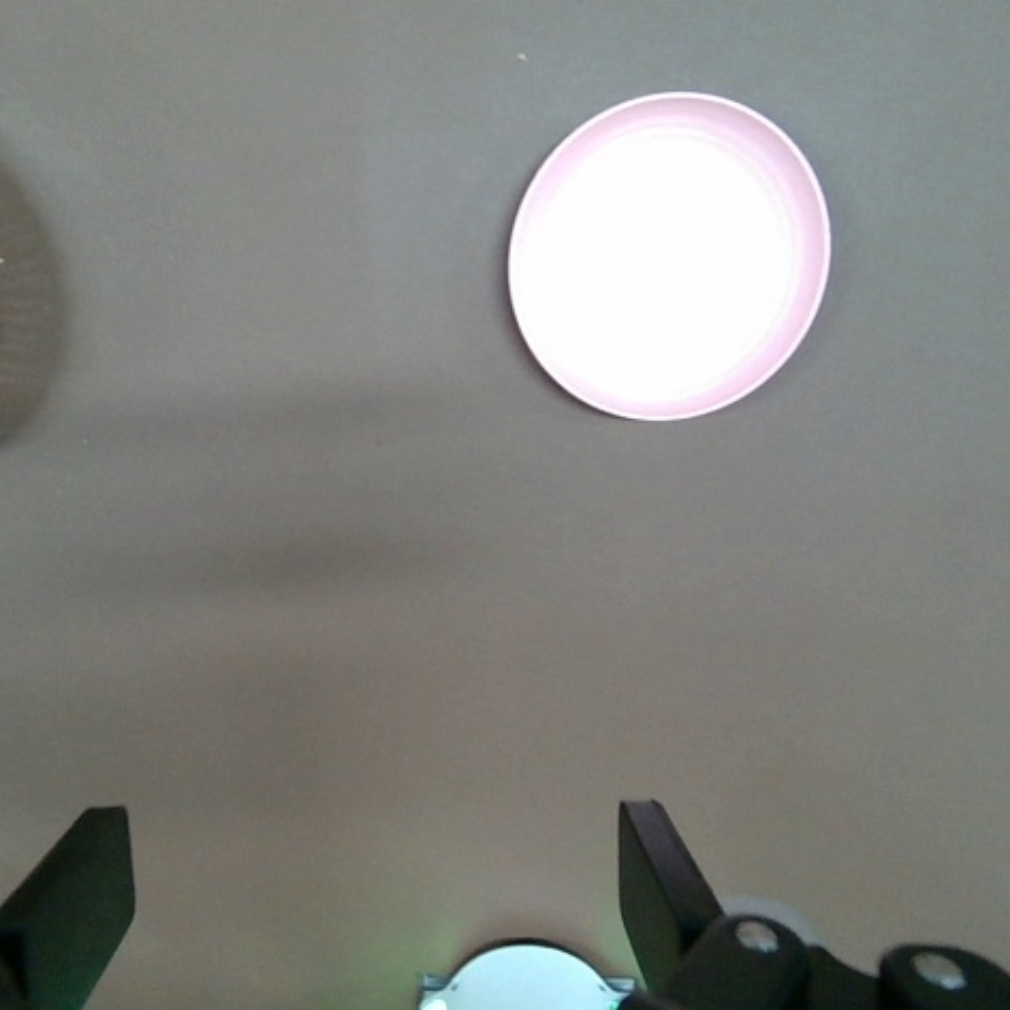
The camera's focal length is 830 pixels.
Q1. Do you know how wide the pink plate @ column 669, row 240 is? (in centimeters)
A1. 19.8

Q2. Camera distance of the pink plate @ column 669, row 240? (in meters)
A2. 0.522

